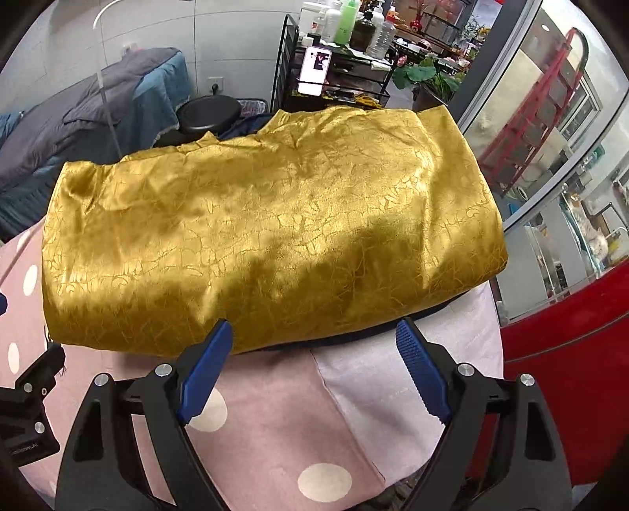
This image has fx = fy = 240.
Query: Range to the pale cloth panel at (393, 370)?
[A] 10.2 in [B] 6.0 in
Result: [A] 10.2 in
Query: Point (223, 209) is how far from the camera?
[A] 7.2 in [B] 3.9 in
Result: [A] 7.2 in
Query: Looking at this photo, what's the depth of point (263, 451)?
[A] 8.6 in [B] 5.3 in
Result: [A] 8.6 in
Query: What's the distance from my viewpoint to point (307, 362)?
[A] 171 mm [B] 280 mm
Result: [B] 280 mm
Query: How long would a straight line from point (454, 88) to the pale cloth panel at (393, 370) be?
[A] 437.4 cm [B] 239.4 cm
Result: [B] 239.4 cm
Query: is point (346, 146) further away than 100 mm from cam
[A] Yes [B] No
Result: [A] Yes
